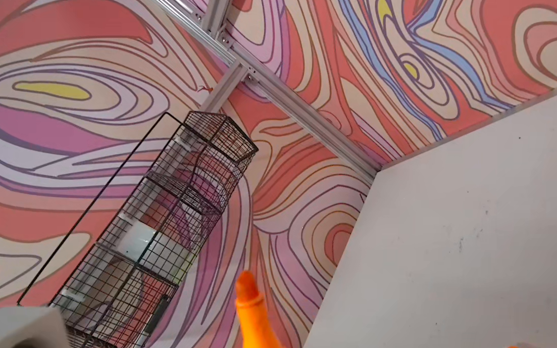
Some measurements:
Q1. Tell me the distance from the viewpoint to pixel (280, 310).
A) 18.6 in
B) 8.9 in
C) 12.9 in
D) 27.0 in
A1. D

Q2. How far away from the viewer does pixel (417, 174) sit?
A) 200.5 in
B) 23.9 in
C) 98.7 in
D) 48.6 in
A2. B

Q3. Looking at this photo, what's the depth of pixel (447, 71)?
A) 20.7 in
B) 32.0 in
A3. A

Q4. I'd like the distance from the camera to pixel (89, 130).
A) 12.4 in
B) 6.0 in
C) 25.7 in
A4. C

